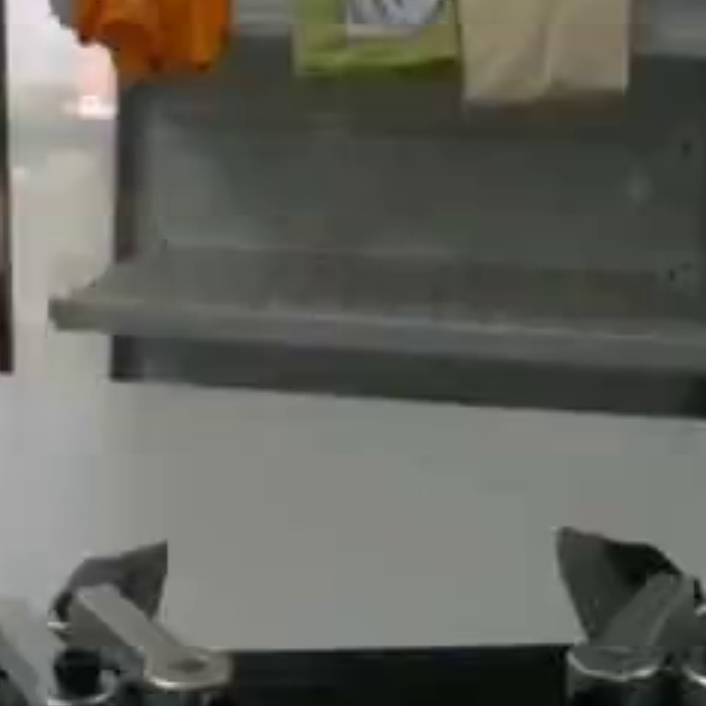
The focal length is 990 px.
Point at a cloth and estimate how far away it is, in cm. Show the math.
Position in the image: (545, 7)
Endpoints: (463, 34), (630, 25)
Size in pixels = sqrt((630 - 463)^2 + (34 - 25)^2) = 167 px
Actual size ≈ 18.7 cm
Distance = focal length * actual size / size in pixels = 990 * 18.7 / 167 = 110.9 cm
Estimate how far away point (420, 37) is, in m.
1.113
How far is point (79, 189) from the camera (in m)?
1.363
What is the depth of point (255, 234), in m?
1.560
